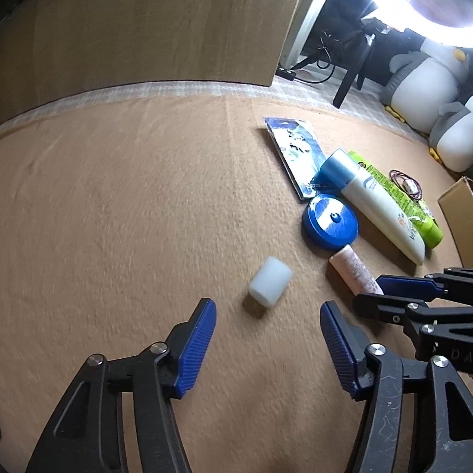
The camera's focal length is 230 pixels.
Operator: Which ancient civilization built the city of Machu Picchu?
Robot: The Inca built Machu Picchu in the 15th century.
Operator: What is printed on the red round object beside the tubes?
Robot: The round object is blue, not red.
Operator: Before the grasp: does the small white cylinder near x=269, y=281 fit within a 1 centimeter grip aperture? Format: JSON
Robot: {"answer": false}
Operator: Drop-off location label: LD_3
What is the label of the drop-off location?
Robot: LD_3
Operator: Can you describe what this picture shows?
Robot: A gripper with blue-padded fingers reaches toward a small white piece on a tan cloth, with tubes, a packet and other small items nearby and penguin plush toys in the background.
